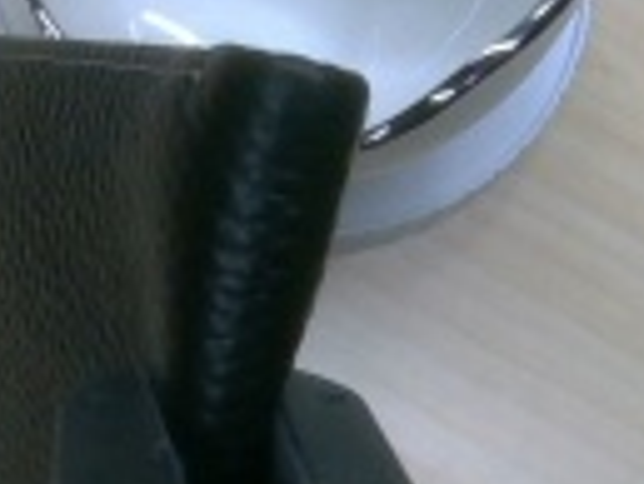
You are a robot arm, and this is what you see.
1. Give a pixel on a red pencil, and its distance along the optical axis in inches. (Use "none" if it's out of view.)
none
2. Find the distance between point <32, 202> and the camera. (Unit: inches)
5.1 in
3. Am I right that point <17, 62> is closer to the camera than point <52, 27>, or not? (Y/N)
Y
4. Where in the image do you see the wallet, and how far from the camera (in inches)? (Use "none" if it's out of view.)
<47, 261>, 5.0 in
